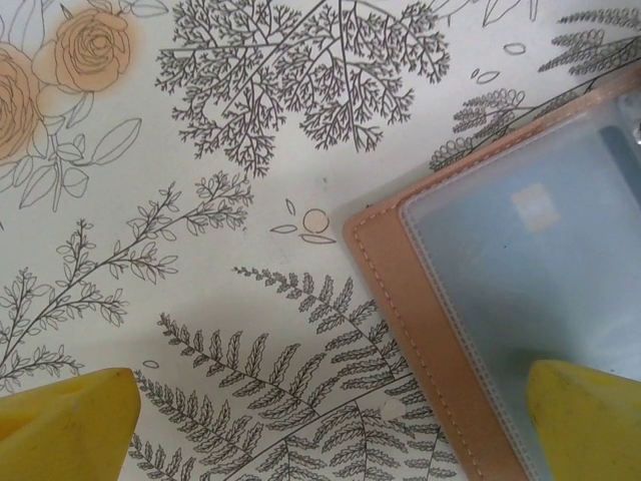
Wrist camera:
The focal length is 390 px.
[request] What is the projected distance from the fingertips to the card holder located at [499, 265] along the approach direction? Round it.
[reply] About 2 centimetres, forward only.
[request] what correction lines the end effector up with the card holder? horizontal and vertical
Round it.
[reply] Translate 5 centimetres right and 2 centimetres up.
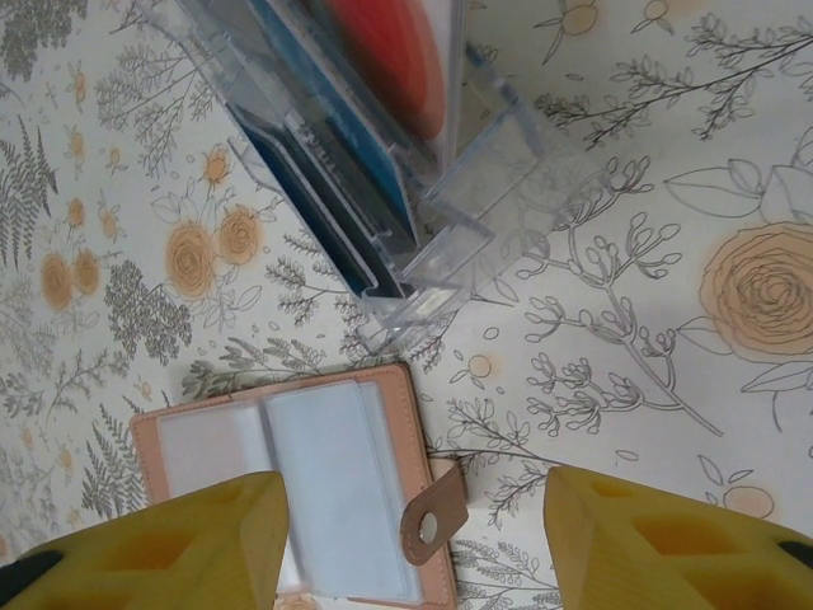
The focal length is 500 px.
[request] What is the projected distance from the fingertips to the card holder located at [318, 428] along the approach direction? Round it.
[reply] About 11 centimetres, forward only.
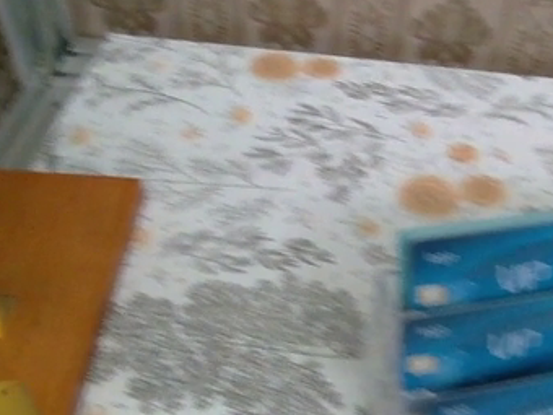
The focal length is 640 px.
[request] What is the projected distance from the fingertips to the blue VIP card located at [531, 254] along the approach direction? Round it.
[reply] About 17 centimetres, forward only.
